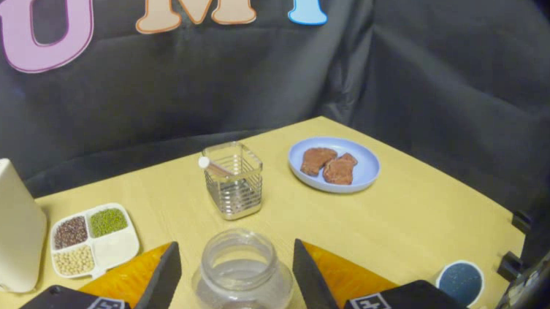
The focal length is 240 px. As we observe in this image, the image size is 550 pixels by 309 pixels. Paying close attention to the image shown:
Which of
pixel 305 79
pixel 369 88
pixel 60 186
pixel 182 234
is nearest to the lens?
pixel 182 234

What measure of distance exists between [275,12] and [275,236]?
0.681 m

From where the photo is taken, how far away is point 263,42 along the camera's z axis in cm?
62.6

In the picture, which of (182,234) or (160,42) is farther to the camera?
(160,42)

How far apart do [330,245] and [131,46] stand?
0.608m

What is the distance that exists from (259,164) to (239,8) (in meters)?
0.515

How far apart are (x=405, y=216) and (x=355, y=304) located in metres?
0.401

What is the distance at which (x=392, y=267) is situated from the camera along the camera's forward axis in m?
0.288

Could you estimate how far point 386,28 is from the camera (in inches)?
35.89

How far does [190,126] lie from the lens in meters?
0.616

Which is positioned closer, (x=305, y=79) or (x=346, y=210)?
(x=346, y=210)

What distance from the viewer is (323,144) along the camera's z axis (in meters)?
0.585

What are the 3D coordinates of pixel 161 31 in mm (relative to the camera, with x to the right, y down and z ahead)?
(-255, -338, 447)

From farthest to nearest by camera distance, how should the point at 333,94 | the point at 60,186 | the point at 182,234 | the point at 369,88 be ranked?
the point at 369,88, the point at 333,94, the point at 60,186, the point at 182,234

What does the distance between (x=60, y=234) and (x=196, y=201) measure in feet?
0.827

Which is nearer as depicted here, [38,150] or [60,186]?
[38,150]

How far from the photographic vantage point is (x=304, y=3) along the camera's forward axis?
0.643 metres

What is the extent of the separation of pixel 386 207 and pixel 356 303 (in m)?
0.398

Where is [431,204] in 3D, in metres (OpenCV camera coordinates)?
(0.347, 0.121, 0.432)

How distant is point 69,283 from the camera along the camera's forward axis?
18.1 centimetres

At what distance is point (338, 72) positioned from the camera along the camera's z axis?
89.2cm

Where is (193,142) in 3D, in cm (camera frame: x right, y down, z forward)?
(-22.6, -3.8, 64.4)

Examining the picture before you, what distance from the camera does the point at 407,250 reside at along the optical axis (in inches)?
12.52
